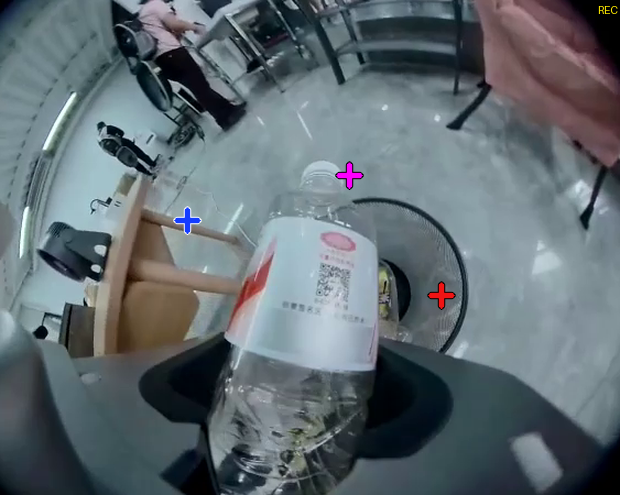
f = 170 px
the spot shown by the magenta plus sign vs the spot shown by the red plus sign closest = The spot shown by the red plus sign
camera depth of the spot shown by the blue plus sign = 98.3cm
